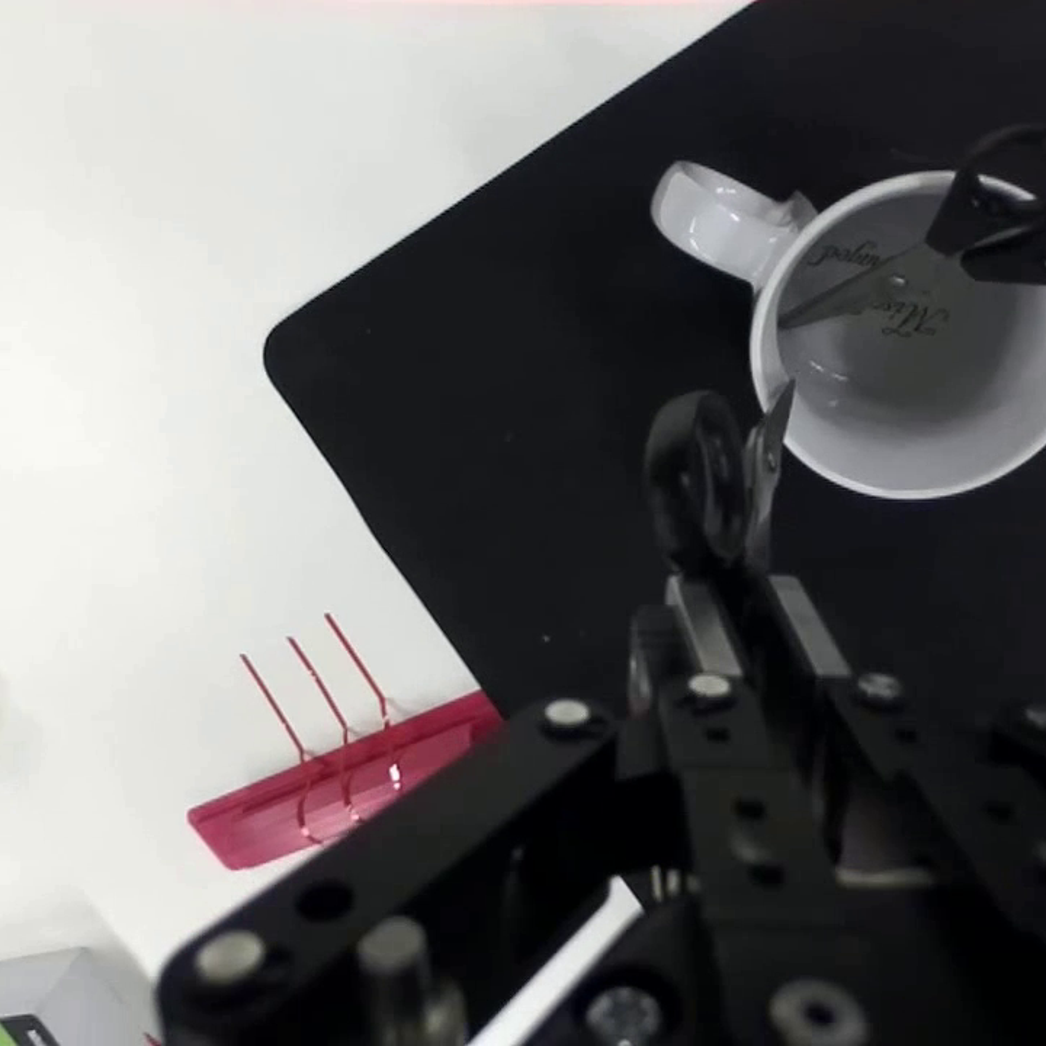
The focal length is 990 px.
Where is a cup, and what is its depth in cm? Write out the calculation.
Pixel: (963, 423)
Endpoints: (691, 162), (1039, 451)
Span in the image = sqrt((1039 - 691)^2 + (451 - 162)^2) = 452 px
Actual span ≈ 13.6 cm
Depth = focal length * actual span / span in the image = 990 * 13.6 / 452 = 29.8 cm
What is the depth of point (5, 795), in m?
0.545
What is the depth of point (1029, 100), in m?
0.324
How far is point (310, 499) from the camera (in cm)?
43.1
